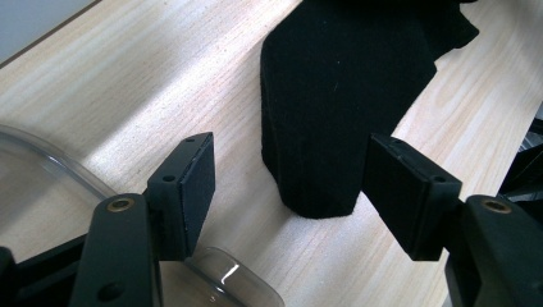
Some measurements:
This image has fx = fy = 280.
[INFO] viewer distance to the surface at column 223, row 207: 12 cm
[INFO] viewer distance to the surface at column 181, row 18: 12 cm
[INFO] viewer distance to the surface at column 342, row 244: 13 cm
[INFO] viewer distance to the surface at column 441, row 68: 17 cm
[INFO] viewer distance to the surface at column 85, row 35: 11 cm
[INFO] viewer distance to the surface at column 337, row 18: 15 cm
